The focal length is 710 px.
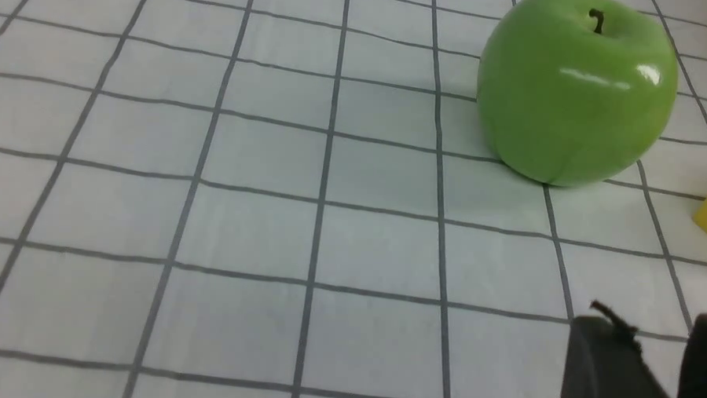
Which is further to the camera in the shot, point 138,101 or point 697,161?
point 697,161

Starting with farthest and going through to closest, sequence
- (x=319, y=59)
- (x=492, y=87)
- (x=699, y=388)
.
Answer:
(x=319, y=59) → (x=492, y=87) → (x=699, y=388)

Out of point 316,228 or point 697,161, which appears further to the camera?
point 697,161

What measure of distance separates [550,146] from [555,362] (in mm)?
85

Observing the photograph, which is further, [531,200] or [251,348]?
[531,200]

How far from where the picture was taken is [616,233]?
29.6 centimetres

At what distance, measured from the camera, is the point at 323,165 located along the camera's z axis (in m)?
0.291

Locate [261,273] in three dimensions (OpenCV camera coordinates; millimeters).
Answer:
(-32, 26, 250)

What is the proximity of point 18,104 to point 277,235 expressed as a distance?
117mm

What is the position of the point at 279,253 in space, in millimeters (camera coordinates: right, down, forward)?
(-27, 20, 257)

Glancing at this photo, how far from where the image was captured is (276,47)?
33.9 cm

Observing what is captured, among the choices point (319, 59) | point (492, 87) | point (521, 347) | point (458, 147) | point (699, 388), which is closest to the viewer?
point (699, 388)

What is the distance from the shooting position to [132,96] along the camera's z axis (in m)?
0.298

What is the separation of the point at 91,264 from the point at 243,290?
51mm

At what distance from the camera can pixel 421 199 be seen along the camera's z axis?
0.288 meters

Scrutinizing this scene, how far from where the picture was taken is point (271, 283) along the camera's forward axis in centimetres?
24.7

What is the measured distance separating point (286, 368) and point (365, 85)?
6.01 inches

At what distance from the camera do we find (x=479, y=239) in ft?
0.917

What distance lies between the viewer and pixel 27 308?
0.740 feet

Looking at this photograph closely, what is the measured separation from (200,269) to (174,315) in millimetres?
20

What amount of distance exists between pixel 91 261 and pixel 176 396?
0.190 ft

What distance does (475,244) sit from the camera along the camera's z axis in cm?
27.7

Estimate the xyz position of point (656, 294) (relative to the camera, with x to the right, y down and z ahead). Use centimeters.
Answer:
(11.9, 3.8, 27.7)
